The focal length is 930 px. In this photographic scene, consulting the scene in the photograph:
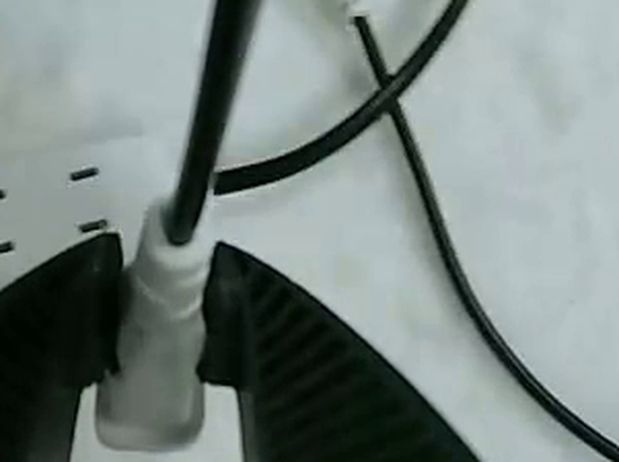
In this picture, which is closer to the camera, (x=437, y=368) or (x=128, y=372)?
(x=128, y=372)

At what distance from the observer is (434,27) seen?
21.6 centimetres

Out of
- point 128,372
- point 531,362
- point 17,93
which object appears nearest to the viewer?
point 128,372

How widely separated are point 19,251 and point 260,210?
5.6 cm

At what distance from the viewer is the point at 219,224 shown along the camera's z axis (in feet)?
0.71

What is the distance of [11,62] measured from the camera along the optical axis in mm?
239

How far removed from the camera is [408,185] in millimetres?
215

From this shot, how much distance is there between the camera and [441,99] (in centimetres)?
21.9

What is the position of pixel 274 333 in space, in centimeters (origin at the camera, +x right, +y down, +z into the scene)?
(-0.4, 1.3, 11.7)

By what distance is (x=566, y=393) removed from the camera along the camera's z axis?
20.2 cm

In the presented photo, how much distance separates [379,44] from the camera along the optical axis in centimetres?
22.3

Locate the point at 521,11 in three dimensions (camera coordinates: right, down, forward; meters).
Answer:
(0.049, -0.051, 0.222)

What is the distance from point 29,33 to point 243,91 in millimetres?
64

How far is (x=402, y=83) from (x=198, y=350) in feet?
0.33

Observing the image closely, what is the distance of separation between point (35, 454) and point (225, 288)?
40mm

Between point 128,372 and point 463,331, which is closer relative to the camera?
point 128,372

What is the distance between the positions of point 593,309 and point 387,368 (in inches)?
4.16

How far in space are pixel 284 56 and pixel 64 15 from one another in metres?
0.06

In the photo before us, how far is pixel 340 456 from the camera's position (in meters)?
0.10

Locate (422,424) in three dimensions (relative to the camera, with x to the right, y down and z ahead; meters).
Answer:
(0.011, 0.020, 0.102)

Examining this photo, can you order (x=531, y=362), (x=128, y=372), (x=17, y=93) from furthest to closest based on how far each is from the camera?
(x=17, y=93) → (x=531, y=362) → (x=128, y=372)

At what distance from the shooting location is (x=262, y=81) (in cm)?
22.5
